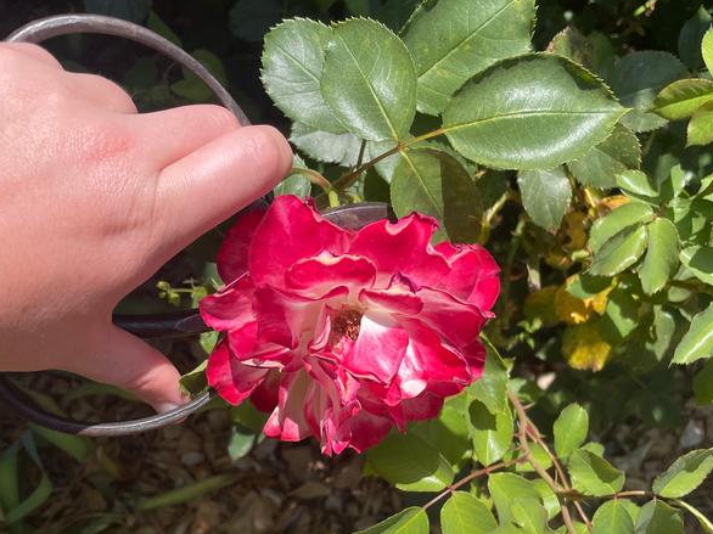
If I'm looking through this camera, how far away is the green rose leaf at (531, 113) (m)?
about 0.428 m

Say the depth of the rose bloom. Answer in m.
about 0.416 m

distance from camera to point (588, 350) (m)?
about 0.600 m

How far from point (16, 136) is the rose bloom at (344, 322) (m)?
about 0.115 m

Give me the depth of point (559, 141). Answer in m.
about 0.429 m

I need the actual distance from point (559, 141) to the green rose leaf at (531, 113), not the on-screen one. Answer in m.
about 0.013 m

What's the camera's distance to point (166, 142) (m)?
about 0.420 m

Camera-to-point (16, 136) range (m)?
about 0.405 m

